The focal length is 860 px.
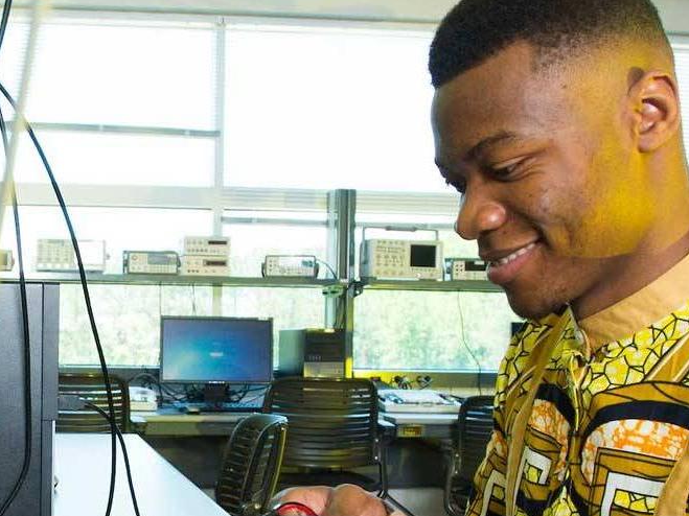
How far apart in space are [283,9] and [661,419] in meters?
4.59

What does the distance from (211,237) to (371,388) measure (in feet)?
3.78

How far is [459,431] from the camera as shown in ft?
12.8

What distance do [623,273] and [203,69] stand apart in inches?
174

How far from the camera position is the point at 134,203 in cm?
479

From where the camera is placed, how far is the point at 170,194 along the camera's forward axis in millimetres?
4840

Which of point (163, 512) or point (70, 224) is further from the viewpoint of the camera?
point (163, 512)

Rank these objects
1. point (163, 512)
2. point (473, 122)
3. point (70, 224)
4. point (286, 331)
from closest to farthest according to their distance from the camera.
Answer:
point (473, 122)
point (70, 224)
point (163, 512)
point (286, 331)

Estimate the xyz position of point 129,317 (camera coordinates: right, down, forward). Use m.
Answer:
(-1.19, 0.33, 4.77)

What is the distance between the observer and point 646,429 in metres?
0.68

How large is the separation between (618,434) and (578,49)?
323 mm

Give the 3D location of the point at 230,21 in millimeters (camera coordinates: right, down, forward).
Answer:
(-654, -1358, 4941)

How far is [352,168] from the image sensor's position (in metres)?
4.98

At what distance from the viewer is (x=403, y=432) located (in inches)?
159

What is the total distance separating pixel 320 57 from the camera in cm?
501

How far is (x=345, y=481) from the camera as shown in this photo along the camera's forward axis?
385 cm

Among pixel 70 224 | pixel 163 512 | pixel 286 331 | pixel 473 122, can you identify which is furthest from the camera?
pixel 286 331

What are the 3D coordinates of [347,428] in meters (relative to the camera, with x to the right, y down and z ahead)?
(0.01, 0.78, 3.91)

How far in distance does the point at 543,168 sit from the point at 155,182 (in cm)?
432

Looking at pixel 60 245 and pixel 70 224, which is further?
pixel 60 245

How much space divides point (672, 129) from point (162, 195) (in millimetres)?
4298

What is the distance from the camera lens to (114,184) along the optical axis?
4.78 meters
